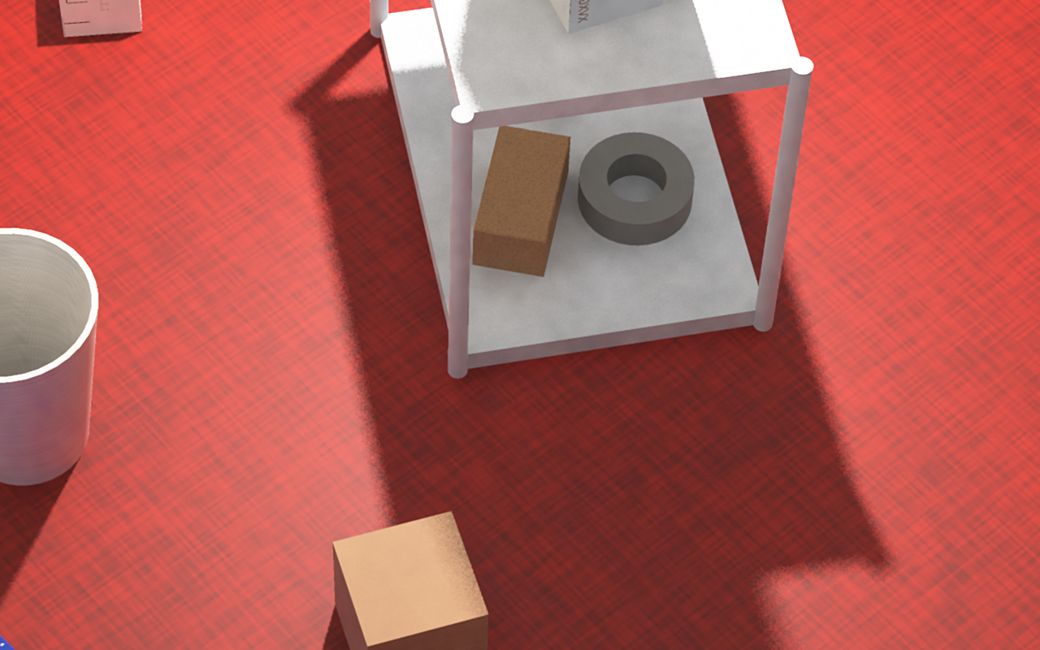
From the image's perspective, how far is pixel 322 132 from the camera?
5.947 feet

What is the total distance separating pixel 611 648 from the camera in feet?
5.36

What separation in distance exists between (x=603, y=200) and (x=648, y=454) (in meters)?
0.14

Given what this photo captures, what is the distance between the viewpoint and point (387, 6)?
6.021 feet

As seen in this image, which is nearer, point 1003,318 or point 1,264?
point 1,264

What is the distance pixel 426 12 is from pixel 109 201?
8.26 inches

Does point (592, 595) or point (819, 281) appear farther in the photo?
point (819, 281)

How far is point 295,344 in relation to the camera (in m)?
1.73

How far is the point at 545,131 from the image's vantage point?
1.80 meters

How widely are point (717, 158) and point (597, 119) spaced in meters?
0.07

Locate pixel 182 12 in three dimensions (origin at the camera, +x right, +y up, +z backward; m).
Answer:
(-0.189, 0.175, -1.858)

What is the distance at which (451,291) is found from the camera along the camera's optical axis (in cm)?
166.2

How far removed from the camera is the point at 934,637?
1643 millimetres

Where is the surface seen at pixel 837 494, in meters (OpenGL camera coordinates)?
(0.162, -0.086, -1.689)

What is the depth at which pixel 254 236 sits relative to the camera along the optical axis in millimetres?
1772

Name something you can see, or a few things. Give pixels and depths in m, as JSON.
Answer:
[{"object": "block", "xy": [409, 589], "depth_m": 1.582}]

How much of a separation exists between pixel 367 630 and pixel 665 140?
35.3cm
